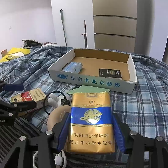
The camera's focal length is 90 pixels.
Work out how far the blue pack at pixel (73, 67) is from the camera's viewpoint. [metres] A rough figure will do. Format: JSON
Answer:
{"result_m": 0.3}
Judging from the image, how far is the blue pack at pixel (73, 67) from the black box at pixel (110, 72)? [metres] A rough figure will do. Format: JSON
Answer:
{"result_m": 0.1}
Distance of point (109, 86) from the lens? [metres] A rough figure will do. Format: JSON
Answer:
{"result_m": 0.2}
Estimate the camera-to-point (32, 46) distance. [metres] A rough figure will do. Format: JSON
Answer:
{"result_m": 0.5}
